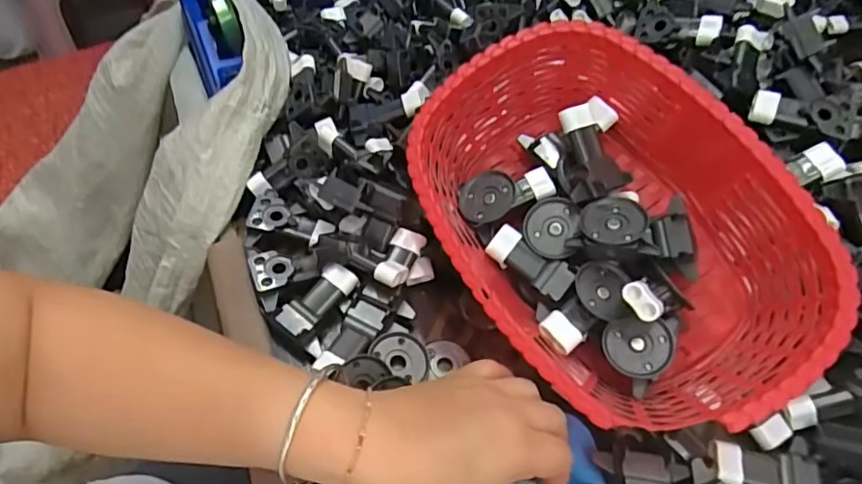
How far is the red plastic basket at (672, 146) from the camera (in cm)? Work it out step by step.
Endpoints: (480, 52), (777, 411)
Actual size ≈ 32.1 cm
Apparent size = sqrt((777 - 480)^2 + (411 - 52)^2) = 466 px
Focal length ≈ 580 px
Distance from the camera = focal length * actual size / apparent size = 580 * 32.1 / 466 = 40.0 cm
